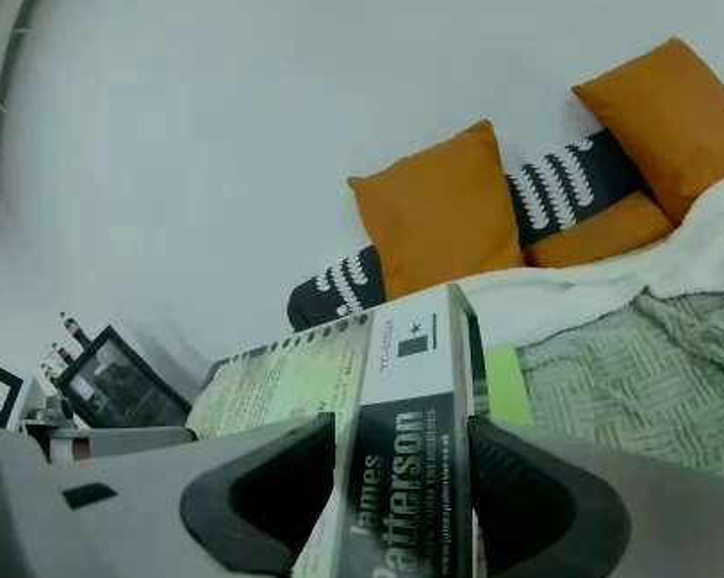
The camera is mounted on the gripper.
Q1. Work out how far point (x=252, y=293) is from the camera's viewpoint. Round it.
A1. 41 inches or so.

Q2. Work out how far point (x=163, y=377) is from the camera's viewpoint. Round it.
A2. 65 inches or so.

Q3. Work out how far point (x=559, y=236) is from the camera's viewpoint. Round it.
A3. 21 inches or so.

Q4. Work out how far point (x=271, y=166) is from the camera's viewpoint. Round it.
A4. 30 inches or so.

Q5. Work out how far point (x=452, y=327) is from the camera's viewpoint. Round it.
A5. 5 inches or so.

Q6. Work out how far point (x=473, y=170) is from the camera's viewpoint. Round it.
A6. 20 inches or so.

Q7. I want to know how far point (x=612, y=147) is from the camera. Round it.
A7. 18 inches.

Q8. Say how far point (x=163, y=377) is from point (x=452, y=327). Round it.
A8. Approximately 85 inches.

